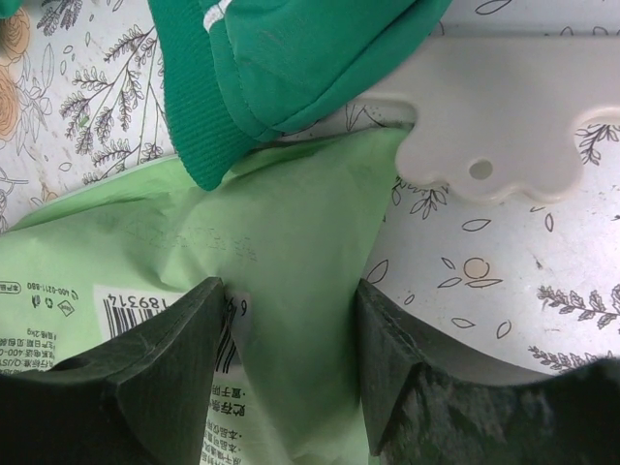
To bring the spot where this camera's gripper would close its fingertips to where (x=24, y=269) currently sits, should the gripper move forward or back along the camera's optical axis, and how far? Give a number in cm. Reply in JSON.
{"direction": "forward", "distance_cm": 2.0}

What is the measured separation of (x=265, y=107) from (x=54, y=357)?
0.142 meters

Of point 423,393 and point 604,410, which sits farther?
point 423,393

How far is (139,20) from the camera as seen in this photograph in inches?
6.60

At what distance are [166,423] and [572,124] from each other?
0.409 ft

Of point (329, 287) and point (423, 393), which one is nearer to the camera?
point (423, 393)

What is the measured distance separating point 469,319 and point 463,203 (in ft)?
0.124

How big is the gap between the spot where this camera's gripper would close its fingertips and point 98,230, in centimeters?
8.0

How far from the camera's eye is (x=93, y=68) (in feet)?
0.600

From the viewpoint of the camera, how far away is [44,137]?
205 millimetres

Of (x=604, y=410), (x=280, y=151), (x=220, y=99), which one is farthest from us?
(x=280, y=151)

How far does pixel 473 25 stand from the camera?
12.1cm

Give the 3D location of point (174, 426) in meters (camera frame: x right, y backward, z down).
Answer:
(-0.029, -0.086, 0.041)

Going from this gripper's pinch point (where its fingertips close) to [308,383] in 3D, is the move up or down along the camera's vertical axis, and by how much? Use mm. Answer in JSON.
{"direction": "down", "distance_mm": 26}

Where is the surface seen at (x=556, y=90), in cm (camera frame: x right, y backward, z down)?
(6.6, -11.6, -3.8)

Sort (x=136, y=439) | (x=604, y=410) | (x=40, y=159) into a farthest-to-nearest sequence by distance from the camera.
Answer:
(x=40, y=159), (x=136, y=439), (x=604, y=410)

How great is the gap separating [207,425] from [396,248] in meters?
0.086

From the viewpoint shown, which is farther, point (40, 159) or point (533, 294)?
point (40, 159)

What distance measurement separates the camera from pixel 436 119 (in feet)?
0.425

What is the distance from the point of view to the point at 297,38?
3.94 inches

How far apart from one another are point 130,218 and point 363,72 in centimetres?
10.9

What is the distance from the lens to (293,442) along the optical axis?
12.6 cm

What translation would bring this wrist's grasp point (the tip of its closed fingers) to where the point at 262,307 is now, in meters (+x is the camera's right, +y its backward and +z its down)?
(-0.006, 0.022, 0.003)

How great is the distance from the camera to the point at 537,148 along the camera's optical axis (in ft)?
0.396

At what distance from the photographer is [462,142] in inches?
5.04

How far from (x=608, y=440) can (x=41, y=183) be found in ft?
0.814

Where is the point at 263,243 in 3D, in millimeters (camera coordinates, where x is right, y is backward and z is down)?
(-14, -126, 3)
